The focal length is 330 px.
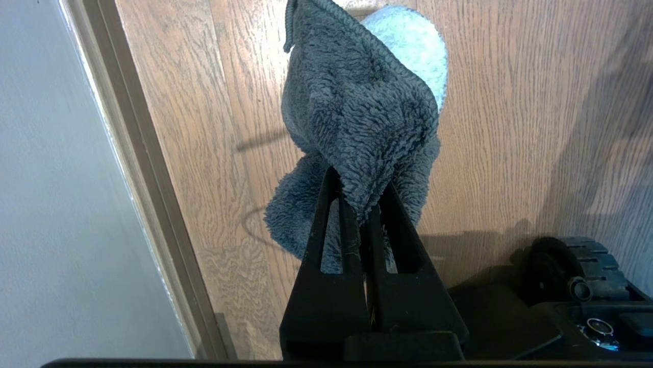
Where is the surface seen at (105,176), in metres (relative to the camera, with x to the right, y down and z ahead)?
(-0.276, -0.013, 0.411)

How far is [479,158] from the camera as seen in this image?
0.50m

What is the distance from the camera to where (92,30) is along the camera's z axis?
388 millimetres

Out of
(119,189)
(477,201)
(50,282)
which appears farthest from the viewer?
(477,201)

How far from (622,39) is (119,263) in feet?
2.33

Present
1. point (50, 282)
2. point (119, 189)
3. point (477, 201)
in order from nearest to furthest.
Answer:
point (50, 282), point (119, 189), point (477, 201)

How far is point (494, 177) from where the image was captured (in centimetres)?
51.4

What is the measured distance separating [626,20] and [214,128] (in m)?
0.56

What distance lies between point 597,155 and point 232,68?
0.55 meters

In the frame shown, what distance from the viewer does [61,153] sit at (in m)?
0.36

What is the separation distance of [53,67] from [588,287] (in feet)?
2.23

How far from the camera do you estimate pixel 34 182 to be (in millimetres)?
330

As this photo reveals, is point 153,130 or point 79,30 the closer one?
point 79,30

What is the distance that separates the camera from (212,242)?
57.1cm

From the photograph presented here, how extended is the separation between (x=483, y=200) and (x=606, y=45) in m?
0.25

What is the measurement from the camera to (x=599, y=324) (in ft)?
1.28

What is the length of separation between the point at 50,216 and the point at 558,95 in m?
0.64

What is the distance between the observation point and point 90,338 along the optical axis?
14.99 inches

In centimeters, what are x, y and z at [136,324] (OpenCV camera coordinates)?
(-26.2, 18.7, 45.3)

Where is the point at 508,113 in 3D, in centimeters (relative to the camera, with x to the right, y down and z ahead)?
(25.6, -10.5, 47.4)

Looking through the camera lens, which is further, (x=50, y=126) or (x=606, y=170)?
(x=606, y=170)

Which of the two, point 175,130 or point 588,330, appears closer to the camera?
point 588,330

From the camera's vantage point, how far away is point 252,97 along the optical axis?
1.547ft
